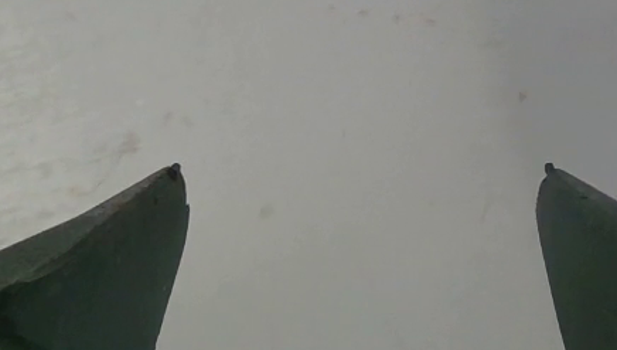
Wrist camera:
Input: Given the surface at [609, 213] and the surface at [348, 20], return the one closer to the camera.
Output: the surface at [609, 213]
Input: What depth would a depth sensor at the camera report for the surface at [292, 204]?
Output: about 30.1cm
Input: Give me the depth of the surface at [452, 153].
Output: about 29.2cm
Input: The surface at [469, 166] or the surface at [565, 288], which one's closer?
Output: the surface at [565, 288]
